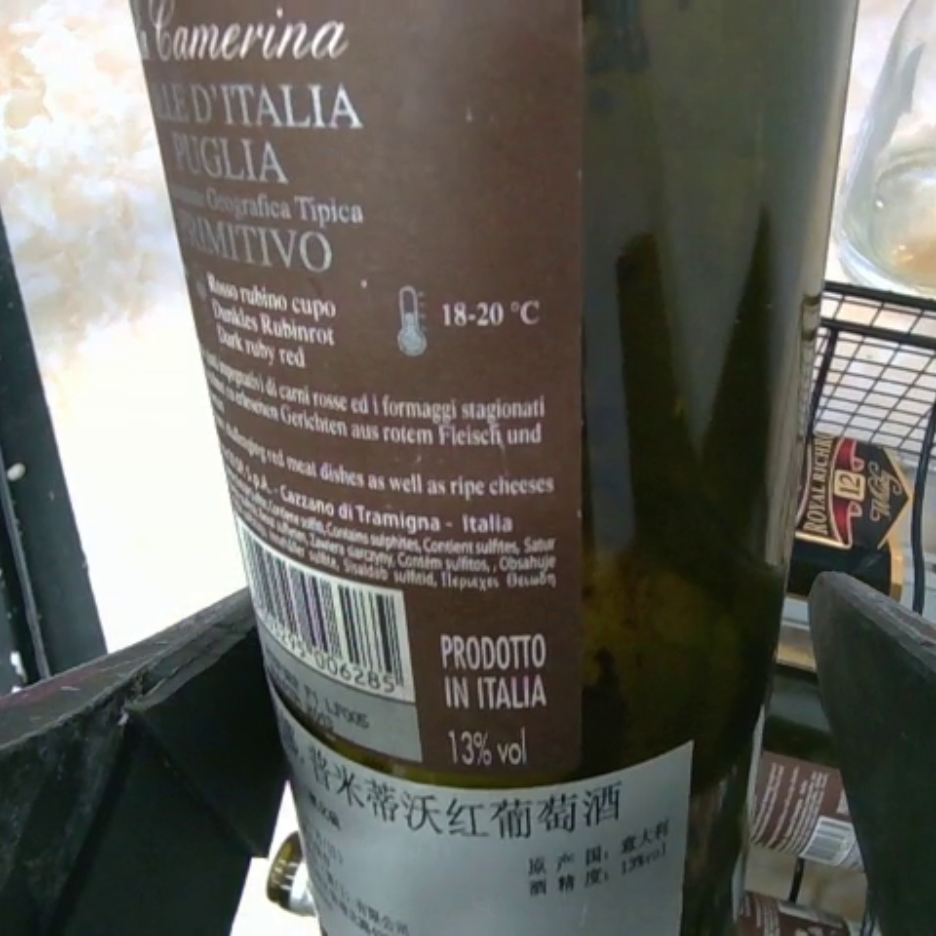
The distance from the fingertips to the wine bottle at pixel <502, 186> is 3.7 inches.
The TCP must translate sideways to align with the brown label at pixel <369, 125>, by 0.5 inches to the left.
